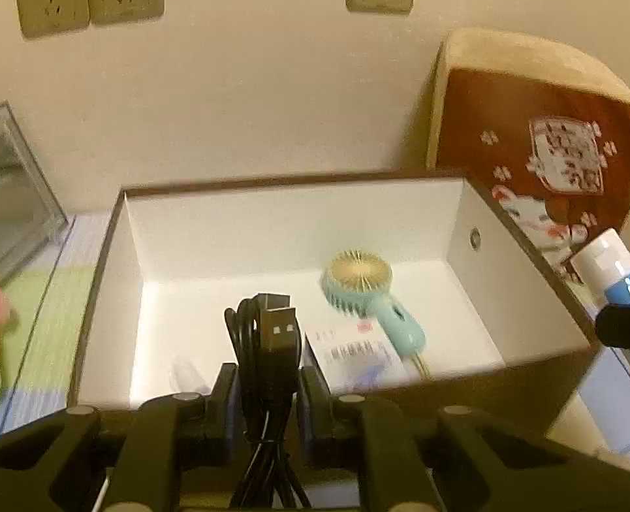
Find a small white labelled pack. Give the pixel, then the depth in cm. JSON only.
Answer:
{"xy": [360, 356], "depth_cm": 37.6}

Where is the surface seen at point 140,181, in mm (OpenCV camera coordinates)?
(-222, -96, 592)

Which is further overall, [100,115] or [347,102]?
[347,102]

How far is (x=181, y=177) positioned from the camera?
1.979ft

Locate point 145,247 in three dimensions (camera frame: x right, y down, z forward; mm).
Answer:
(-166, -8, 460)

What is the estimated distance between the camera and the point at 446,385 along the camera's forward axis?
0.870 ft

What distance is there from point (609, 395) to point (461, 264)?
209 millimetres

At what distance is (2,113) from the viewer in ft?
1.531

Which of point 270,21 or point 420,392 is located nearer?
point 420,392

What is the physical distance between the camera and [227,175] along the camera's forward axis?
0.617 m

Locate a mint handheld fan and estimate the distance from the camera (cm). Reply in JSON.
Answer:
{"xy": [369, 294], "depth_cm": 44.8}

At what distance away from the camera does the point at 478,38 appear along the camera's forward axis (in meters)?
0.496

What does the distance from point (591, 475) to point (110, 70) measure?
0.575 metres

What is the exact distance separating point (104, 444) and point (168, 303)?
399mm

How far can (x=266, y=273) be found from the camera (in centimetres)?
50.5

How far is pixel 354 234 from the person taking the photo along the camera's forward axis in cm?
49.4

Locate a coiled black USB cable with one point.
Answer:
[268,347]

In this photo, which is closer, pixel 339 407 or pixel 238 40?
pixel 339 407

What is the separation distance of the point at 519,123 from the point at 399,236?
0.172 m

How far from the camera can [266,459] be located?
0.132m
